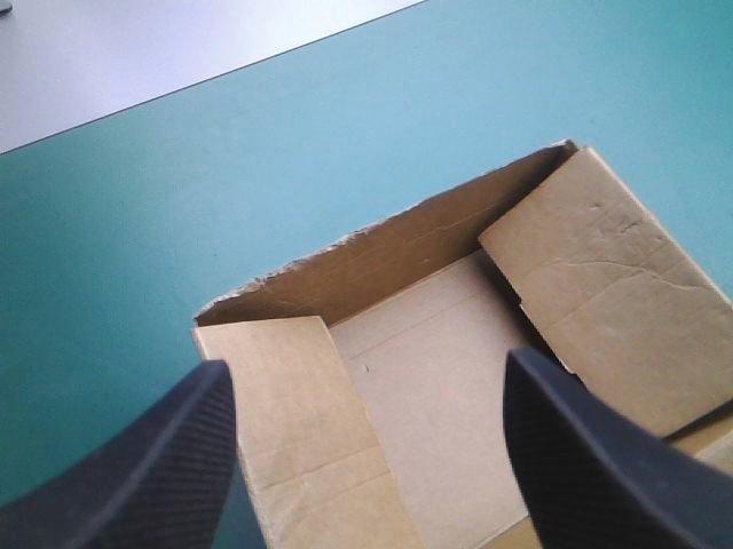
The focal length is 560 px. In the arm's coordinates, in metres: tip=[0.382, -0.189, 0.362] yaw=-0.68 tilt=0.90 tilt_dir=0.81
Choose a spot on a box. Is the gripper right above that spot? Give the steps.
Box: pixel (364, 351)
Spot straight below the gripper: (330, 524)
Offset right in the picture ≈ 0.025 m
Offset up in the picture ≈ 0.114 m
Picture right, in the arm's axes = (cos(yaw), sin(yaw)) = (cos(-0.68), sin(-0.68)) = (0.778, -0.629)
Picture up, in the arm's axes = (-sin(yaw), cos(yaw)) = (0.629, 0.778)
Move = offset right * picture right + offset up * picture up = 0.025 * (0.778, -0.629) + 0.114 * (0.629, 0.778) = (0.091, 0.073) m
Target = tip + move = (0.382, -0.189) + (0.091, 0.073) = (0.473, -0.116) m
Distance to move = sqrt(0.091^2 + 0.073^2) = 0.117 m
Lined up (within 0.02 m)? 0.117 >= 0.02, so no
